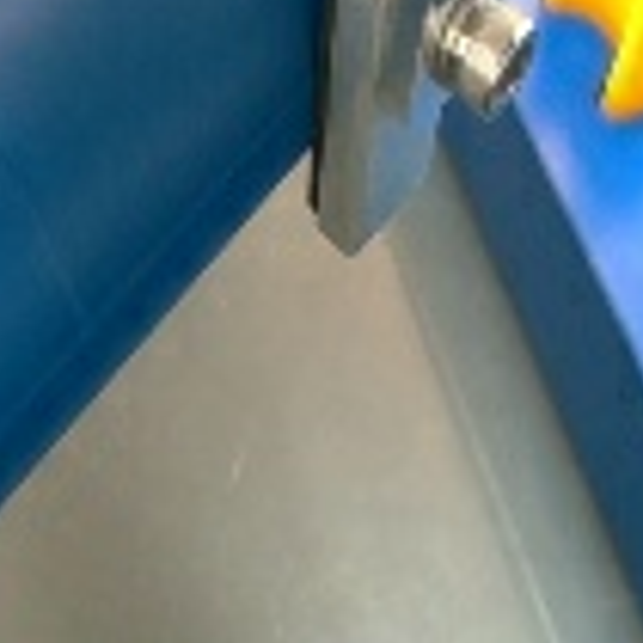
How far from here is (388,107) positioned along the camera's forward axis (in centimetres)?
11.6

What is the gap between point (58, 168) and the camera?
9.9 centimetres

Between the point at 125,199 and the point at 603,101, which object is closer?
the point at 125,199

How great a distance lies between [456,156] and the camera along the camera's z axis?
0.361m

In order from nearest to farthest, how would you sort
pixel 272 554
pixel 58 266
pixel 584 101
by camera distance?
pixel 58 266, pixel 272 554, pixel 584 101

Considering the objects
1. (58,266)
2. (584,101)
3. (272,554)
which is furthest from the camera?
(584,101)

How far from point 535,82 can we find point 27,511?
191mm

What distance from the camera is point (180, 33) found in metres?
0.107

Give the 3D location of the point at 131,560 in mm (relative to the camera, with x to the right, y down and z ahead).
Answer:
(-57, 54, 285)

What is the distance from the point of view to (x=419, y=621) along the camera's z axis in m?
0.288

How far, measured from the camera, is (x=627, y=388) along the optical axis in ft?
0.926

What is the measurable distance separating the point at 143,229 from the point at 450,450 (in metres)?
0.219

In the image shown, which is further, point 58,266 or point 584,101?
point 584,101

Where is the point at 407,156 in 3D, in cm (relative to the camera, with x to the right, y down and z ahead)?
(1.1, -1.6, 12.5)

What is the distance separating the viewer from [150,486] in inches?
11.67

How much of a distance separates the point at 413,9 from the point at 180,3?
27mm

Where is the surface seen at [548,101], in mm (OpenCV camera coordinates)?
(72, -53, 313)

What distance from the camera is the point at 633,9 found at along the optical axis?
295 millimetres

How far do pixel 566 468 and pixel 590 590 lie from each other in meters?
0.030

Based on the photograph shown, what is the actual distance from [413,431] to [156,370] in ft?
0.278

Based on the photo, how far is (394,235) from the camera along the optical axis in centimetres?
34.8

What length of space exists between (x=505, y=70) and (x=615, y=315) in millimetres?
181

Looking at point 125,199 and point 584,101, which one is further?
point 584,101
